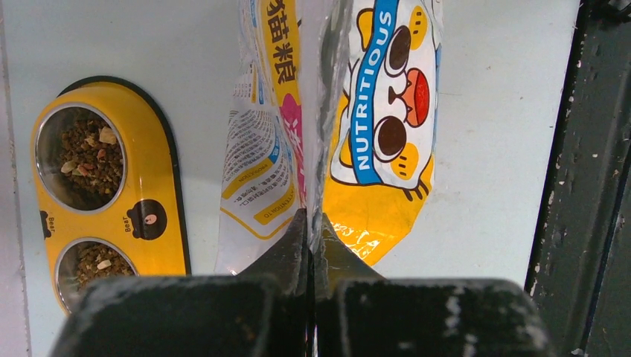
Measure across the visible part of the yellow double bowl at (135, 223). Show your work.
True size ≈ 18.7 cm
Edge pixels: (39, 202), (178, 177)
Apparent size = √((178 − 39)² + (202 − 177)²) = 141 px
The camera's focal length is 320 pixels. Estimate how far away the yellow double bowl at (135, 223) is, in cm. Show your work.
Distance from the camera = focal length × true size / apparent size = 320 × 18.7 / 141 = 42.4 cm
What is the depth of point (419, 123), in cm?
19.3
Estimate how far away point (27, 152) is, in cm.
47.2
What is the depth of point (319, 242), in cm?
10.4
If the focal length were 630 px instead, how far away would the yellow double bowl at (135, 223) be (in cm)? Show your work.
Distance from the camera = focal length × true size / apparent size = 630 × 18.7 / 141 = 83.6 cm
